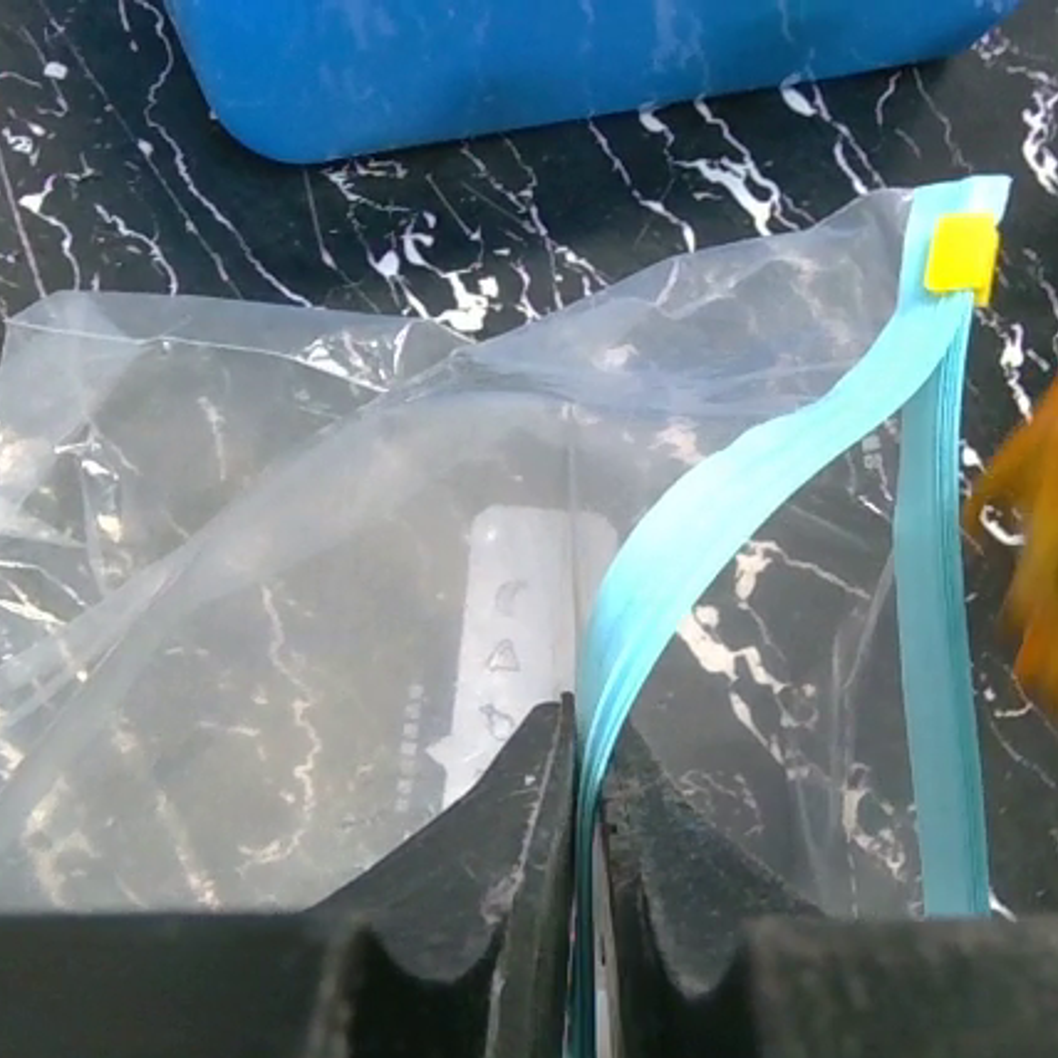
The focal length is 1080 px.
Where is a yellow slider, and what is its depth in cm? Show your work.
Location: (962, 251)
Opposite edges: (955, 291), (973, 211)
Apparent size = √((973 − 955)² + (291 − 211)²) = 82 px
True size ≈ 1.2 cm
Depth = focal length × true size / apparent size = 1080 × 1.2 / 82 = 15.8 cm
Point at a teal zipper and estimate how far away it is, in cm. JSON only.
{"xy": [692, 558], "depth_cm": 14.0}
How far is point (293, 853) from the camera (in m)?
0.290
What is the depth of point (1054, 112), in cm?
48.5
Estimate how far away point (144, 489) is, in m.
0.304
